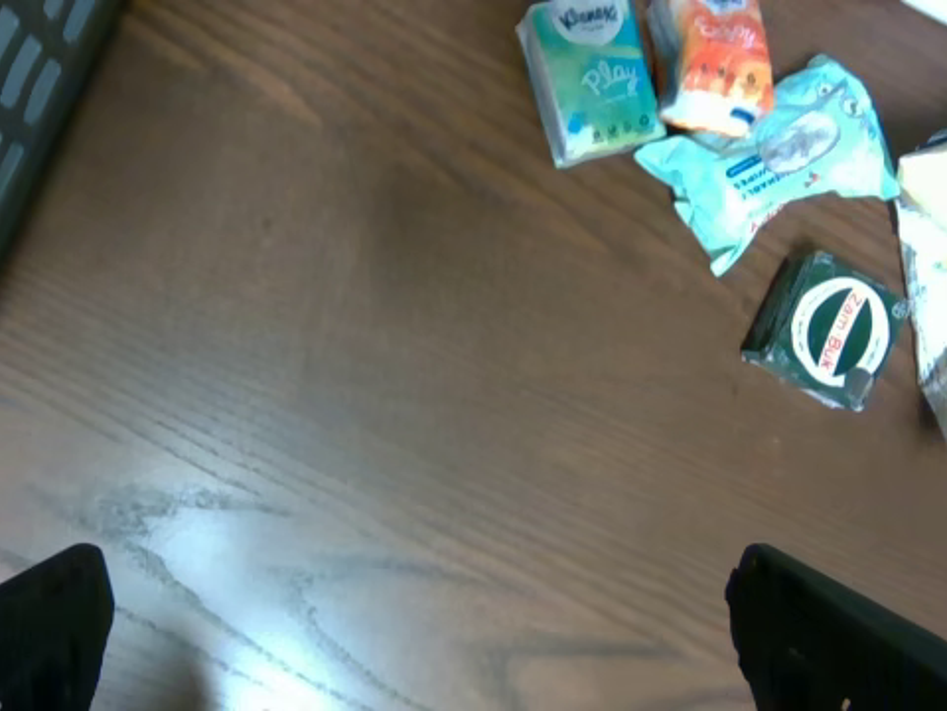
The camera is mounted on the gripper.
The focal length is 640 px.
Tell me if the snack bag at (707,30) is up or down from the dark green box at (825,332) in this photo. up
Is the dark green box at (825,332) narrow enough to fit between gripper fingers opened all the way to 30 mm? nope
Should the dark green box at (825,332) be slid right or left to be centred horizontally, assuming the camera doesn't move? left
